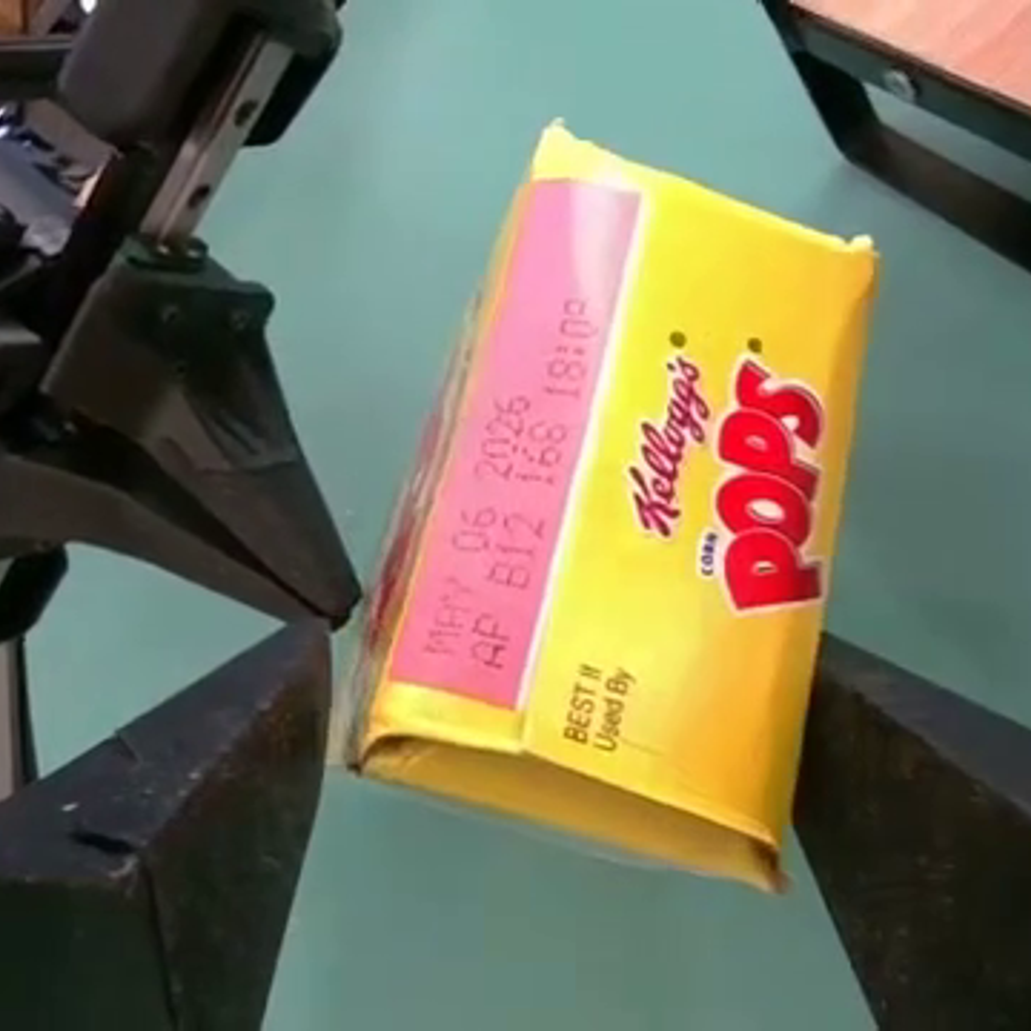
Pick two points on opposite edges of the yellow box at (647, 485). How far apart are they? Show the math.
Real span ≈ 6.6 cm
Edges: (554, 827), (725, 200)
Apparent span = √((725 − 554)² + (827 − 200)²) = 650 px
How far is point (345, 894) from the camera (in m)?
0.21
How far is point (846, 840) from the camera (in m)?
0.08
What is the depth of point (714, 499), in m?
0.09
